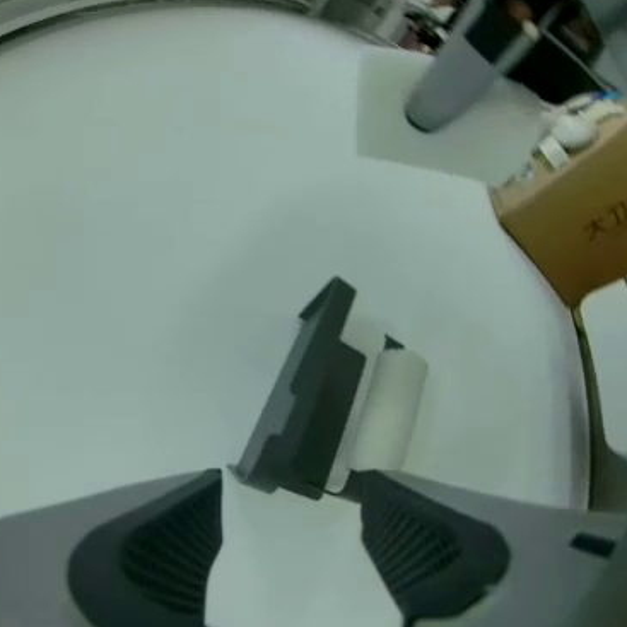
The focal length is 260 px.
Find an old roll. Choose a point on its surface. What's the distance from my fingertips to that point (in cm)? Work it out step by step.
Where the fingertips would meet: at (320, 464), depth ~ 11.0 cm
Old roll: at (392, 407), depth ~ 18.8 cm
Ahead = object depth - fingertip depth = 18.8 - 11.0 = 7.8 cm
Right of the fingertips ~ 6.0 cm
Down from the fingertips ~ -0.6 cm
Straight-line distance = sqrt(ahead**2 + right**2 + down**2) = sqrt(7.8**2 + 6.0**2 + (-0.6)**2) = 9.9 cm
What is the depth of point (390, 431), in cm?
18.3
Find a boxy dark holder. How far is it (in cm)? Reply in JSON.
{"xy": [306, 386], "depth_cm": 16.8}
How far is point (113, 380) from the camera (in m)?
0.20
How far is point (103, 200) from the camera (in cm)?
23.8
